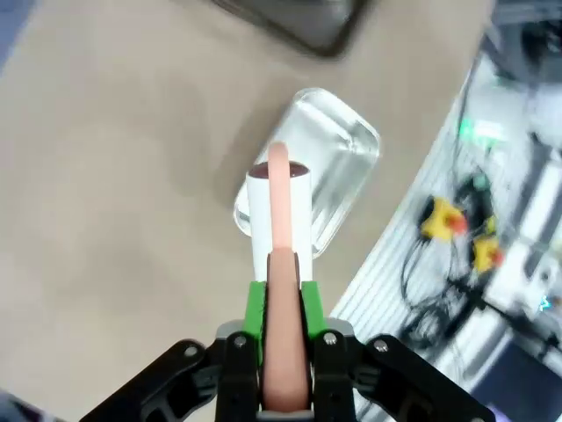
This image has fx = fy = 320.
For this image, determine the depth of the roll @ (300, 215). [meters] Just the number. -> 0.198
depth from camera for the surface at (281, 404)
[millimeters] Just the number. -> 91
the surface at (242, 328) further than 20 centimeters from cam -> No
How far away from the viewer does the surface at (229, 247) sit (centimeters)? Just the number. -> 41.5
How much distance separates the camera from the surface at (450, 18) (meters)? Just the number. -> 0.420
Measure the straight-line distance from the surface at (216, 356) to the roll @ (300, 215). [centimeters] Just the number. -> 11.3
